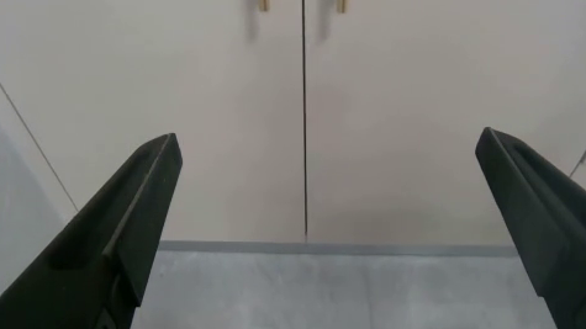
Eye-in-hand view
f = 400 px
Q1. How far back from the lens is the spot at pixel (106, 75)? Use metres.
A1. 0.504

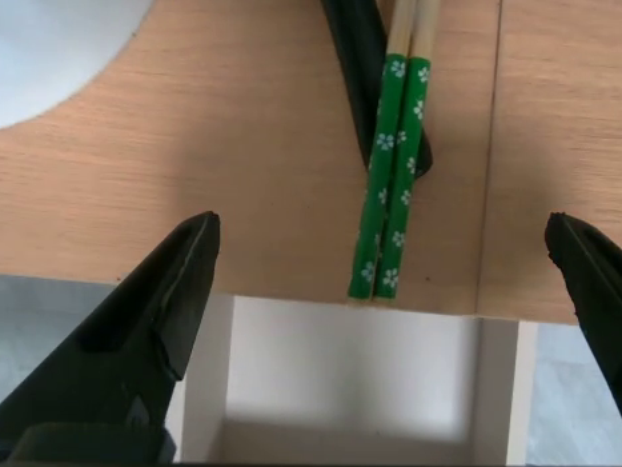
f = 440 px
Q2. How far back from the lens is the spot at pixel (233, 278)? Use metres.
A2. 0.164

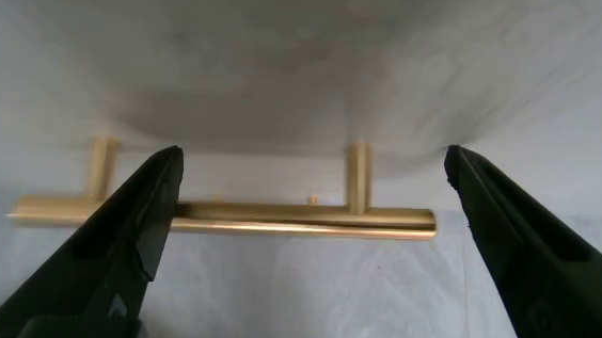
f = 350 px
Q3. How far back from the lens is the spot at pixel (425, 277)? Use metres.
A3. 0.532

